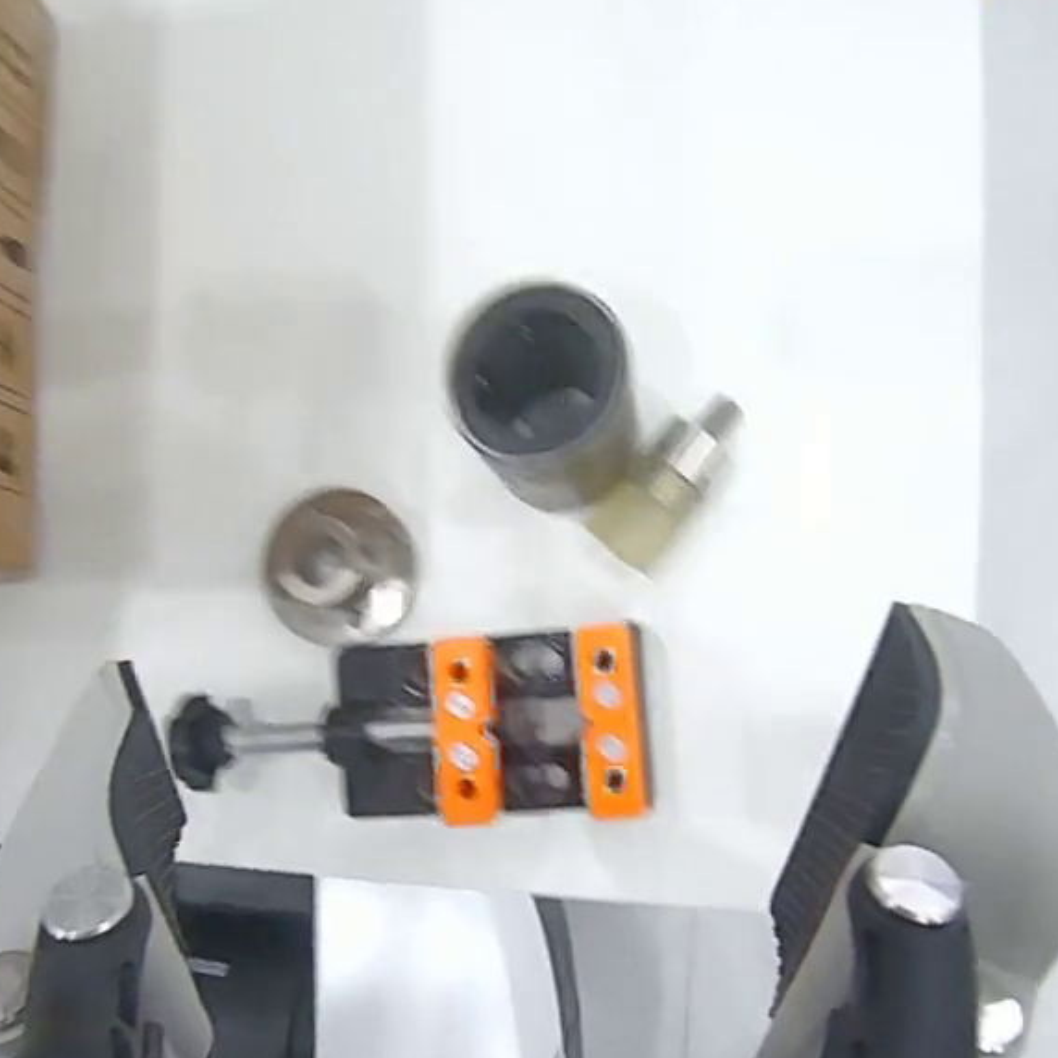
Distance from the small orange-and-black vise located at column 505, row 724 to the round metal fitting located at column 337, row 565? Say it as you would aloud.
Eight centimetres.
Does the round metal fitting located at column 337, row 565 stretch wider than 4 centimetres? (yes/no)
Yes.
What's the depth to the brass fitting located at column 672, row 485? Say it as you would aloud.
Twenty-nine centimetres.
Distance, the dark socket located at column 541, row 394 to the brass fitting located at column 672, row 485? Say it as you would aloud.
Five centimetres.
